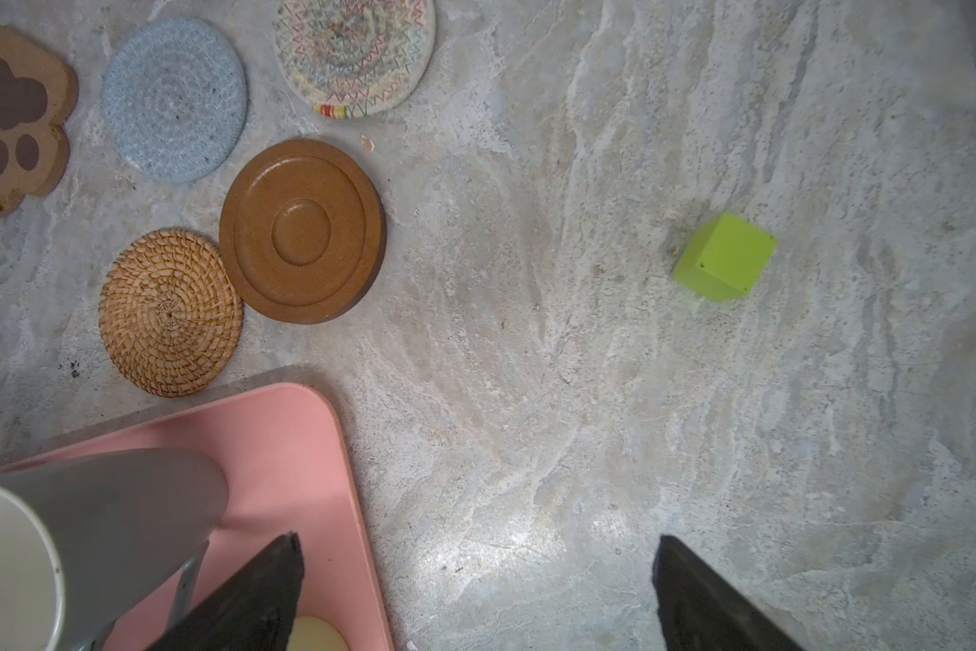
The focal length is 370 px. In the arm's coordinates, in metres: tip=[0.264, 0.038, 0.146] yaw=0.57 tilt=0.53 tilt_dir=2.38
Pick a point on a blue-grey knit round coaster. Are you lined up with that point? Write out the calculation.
Blue-grey knit round coaster: at (174, 84)
Where the gripper would land: (503, 440)
Offset right in the picture ≈ -0.227 m
Offset up in the picture ≈ 0.222 m
Picture right, in the arm's axes = (cos(yaw), sin(yaw)) = (cos(0.57), sin(0.57)) = (0.842, 0.540)
Picture up, in the arm's axes = (-sin(yaw), cos(yaw)) = (-0.540, 0.842)
Move = offset right × picture right + offset up × picture up = -0.227 × (0.842, 0.540) + 0.222 × (-0.540, 0.842) = (-0.311, 0.064) m
New position = tip + move = (0.264, 0.038) + (-0.311, 0.064) = (-0.047, 0.102) m
Length of the move = √((-0.311)² + 0.064²) = 0.318 m
Lined up (within 0.02 m)? 0.318 ≥ 0.02, so no
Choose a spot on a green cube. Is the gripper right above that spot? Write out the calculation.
Green cube: at (723, 260)
Where the gripper would land: (503, 440)
Offset right in the picture ≈ 0.112 m
Offset up in the picture ≈ 0.093 m
Picture right, in the arm's axes = (cos(yaw), sin(yaw)) = (cos(0.57), sin(0.57)) = (0.842, 0.540)
Picture up, in the arm's axes = (-sin(yaw), cos(yaw)) = (-0.540, 0.842)
Move = offset right × picture right + offset up × picture up = 0.112 × (0.842, 0.540) + 0.093 × (-0.540, 0.842) = (0.044, 0.139) m
New position = tip + move = (0.264, 0.038) + (0.044, 0.139) = (0.308, 0.177) m
Length of the move = √(0.044² + 0.139²) = 0.146 m
Lined up (within 0.02 m)? 0.146 ≥ 0.02, so no
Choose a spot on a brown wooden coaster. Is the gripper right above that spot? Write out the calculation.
Brown wooden coaster: at (302, 219)
Where the gripper would land: (503, 440)
Offset right in the picture ≈ -0.130 m
Offset up in the picture ≈ 0.129 m
Picture right, in the arm's axes = (cos(yaw), sin(yaw)) = (cos(0.57), sin(0.57)) = (0.842, 0.540)
Picture up, in the arm's axes = (-sin(yaw), cos(yaw)) = (-0.540, 0.842)
Move = offset right × picture right + offset up × picture up = -0.130 × (0.842, 0.540) + 0.129 × (-0.540, 0.842) = (-0.179, 0.038) m
New position = tip + move = (0.264, 0.038) + (-0.179, 0.038) = (0.085, 0.076) m
Length of the move = √((-0.179)² + 0.038²) = 0.183 m
Lined up (within 0.02 m)? 0.183 ≥ 0.02, so no
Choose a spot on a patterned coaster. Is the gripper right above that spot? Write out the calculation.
Patterned coaster: at (353, 40)
Where the gripper would land: (503, 440)
Offset right in the picture ≈ -0.095 m
Offset up in the picture ≈ 0.235 m
Picture right, in the arm's axes = (cos(yaw), sin(yaw)) = (cos(0.57), sin(0.57)) = (0.842, 0.540)
Picture up, in the arm's axes = (-sin(yaw), cos(yaw)) = (-0.540, 0.842)
Move = offset right × picture right + offset up × picture up = -0.095 × (0.842, 0.540) + 0.235 × (-0.540, 0.842) = (-0.207, 0.147) m
New position = tip + move = (0.264, 0.038) + (-0.207, 0.147) = (0.057, 0.185) m
Length of the move = √((-0.207)² + 0.147²) = 0.254 m
Lined up (within 0.02 m)? 0.254 ≥ 0.02, so no
